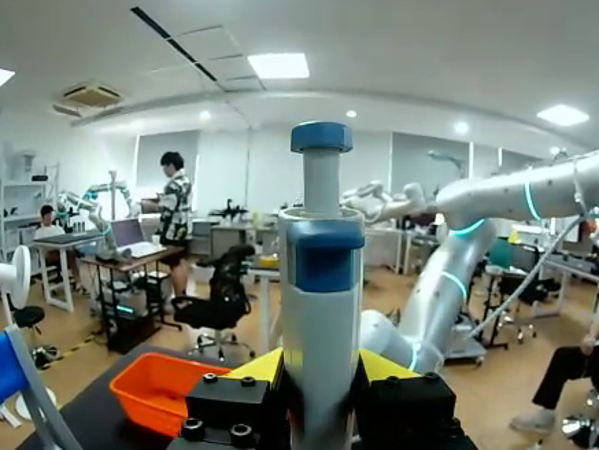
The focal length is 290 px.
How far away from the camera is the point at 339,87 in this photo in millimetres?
3458

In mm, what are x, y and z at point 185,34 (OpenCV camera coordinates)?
(-1042, -1710, 2062)

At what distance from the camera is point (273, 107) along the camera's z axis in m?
4.099

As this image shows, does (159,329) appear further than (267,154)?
No

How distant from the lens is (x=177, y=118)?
14.493 ft

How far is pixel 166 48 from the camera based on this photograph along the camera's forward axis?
2255 millimetres

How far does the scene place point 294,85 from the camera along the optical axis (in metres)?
3.484

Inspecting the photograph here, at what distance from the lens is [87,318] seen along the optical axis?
2221 mm

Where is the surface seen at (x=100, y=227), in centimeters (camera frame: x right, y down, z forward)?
(-193.6, -1.0, 235.4)

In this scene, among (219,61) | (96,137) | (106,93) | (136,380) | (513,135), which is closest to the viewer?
(136,380)

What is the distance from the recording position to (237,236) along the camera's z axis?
4059mm

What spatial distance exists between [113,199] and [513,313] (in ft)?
15.454

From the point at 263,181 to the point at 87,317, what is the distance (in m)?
3.712

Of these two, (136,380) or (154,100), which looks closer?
(136,380)

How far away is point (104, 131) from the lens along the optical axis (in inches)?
176.48

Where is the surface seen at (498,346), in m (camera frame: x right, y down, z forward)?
(1.772, 1.073, 1.997)

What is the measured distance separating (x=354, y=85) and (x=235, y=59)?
5.035 feet

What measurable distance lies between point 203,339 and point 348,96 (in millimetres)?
3246

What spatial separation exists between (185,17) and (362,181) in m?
3.937

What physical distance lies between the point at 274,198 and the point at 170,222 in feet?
9.324

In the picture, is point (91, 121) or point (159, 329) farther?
point (91, 121)

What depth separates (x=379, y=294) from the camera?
11.744 feet

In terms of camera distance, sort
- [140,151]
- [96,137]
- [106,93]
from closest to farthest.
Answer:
[106,93]
[96,137]
[140,151]
